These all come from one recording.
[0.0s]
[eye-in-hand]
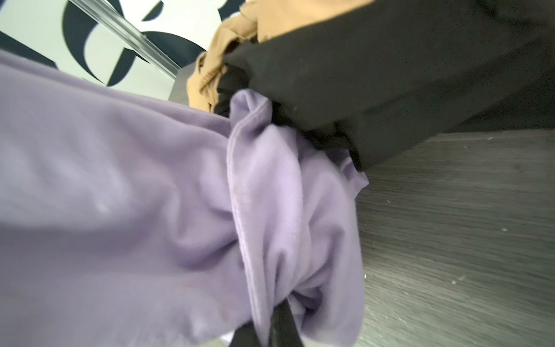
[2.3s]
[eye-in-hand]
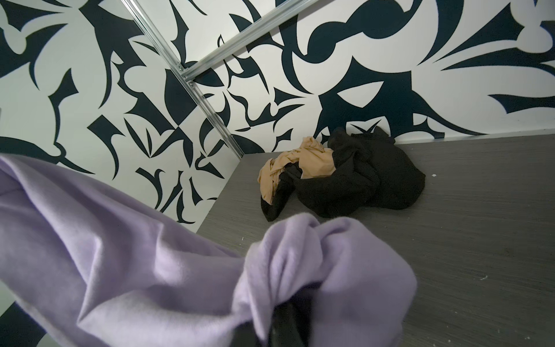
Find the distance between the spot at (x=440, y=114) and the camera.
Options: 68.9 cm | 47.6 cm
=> 47.6 cm
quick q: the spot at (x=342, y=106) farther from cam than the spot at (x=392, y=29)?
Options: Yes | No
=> Yes
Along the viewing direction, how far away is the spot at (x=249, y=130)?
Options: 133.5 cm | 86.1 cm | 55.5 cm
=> 86.1 cm
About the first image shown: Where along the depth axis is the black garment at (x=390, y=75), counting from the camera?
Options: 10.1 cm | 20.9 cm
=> 10.1 cm
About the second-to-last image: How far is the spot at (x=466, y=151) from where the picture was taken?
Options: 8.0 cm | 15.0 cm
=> 15.0 cm
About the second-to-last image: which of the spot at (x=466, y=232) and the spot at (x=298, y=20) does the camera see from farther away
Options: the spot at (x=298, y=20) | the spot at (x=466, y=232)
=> the spot at (x=298, y=20)
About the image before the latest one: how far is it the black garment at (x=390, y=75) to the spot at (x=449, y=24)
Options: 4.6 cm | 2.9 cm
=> 2.9 cm
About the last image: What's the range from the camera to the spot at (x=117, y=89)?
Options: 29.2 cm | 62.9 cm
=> 62.9 cm
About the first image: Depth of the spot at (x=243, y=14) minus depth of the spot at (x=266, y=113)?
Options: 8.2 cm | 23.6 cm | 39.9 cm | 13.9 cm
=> 8.2 cm
